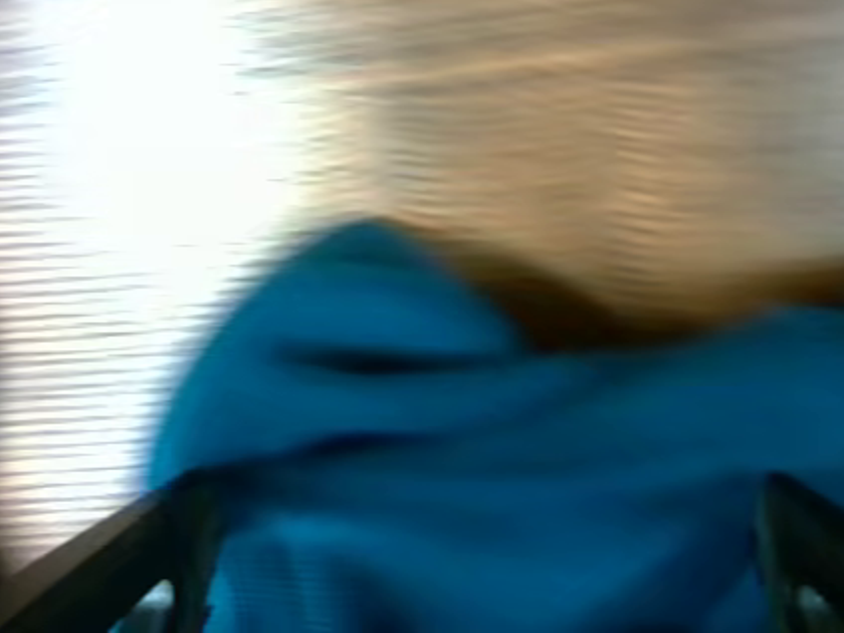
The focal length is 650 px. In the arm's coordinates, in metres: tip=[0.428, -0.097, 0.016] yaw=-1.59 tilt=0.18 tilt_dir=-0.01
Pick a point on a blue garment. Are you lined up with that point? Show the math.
Blue garment: pixel (496, 486)
Spot straight below the gripper: (486, 437)
Error right in the picture ≈ 0.002 m
Error up in the picture ≈ -0.011 m
Picture right, in the arm's axes = (cos(yaw), sin(yaw)) = (cos(-1.59), sin(-1.59)) = (-0.019, -1.000)
Picture up, in the arm's axes = (-sin(yaw), cos(yaw)) = (1.000, -0.019)
Move = error right × picture right + error up × picture up = 0.002 × (-0.019, -1.000) + (-0.011) × (1.000, -0.019) = (-0.011, -0.002) m
Goal = tip + move = (0.428, -0.097) + (-0.011, -0.002) = (0.417, -0.099) m
Distance to move = √((-0.011)² + (-0.002)²) = 0.011 m
Lined up (within 0.02 m)? 0.011 < 0.02, so yes
